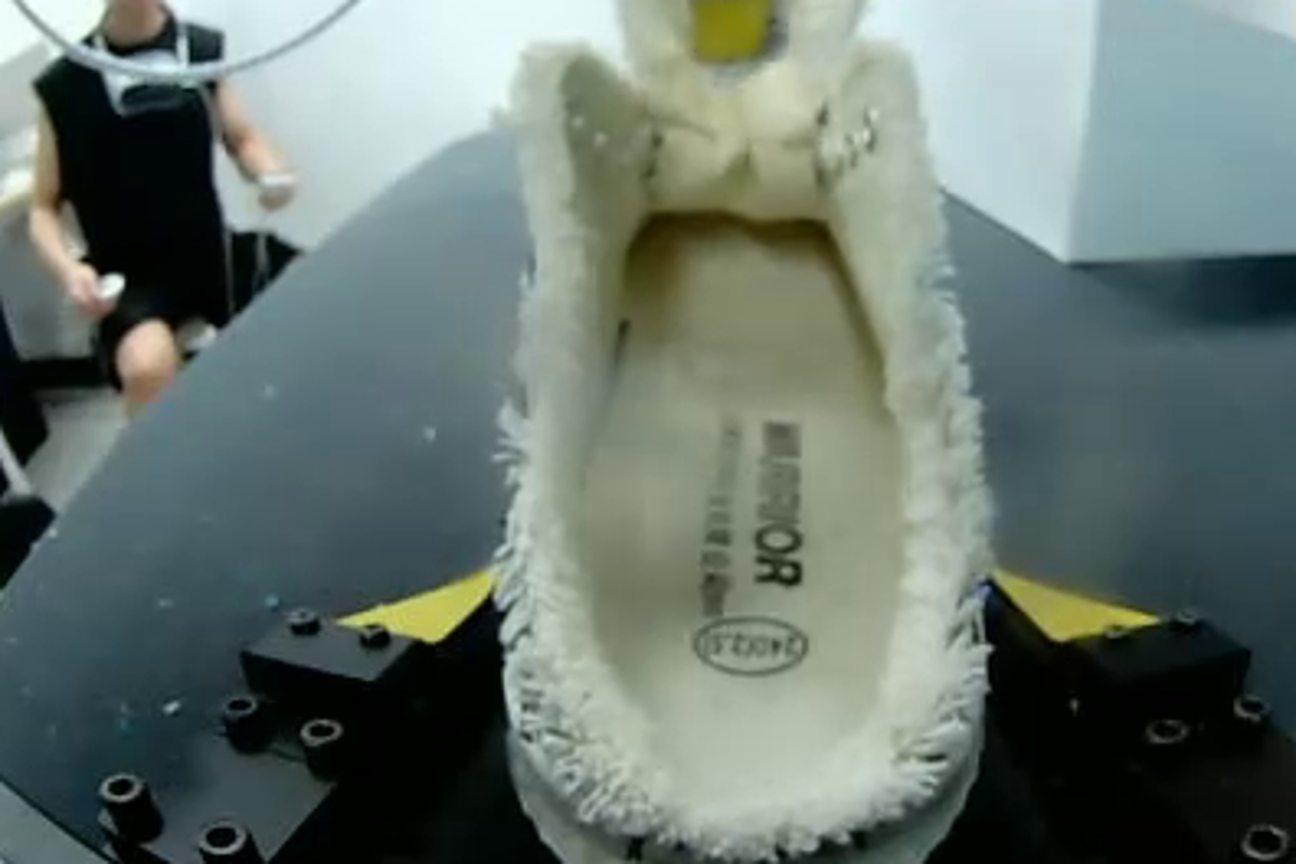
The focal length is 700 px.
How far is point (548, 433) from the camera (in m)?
0.107
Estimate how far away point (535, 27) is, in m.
1.329
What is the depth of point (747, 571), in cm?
11.8
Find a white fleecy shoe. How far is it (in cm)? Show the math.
Position in the image: (744, 554)
Opposite edges: (515, 440), (980, 440)
Apparent span = 980 - 515 = 465 px
True span ≈ 7.6 cm
Depth = focal length · true span / apparent span = 700 · 7.6 / 465 = 11.4 cm
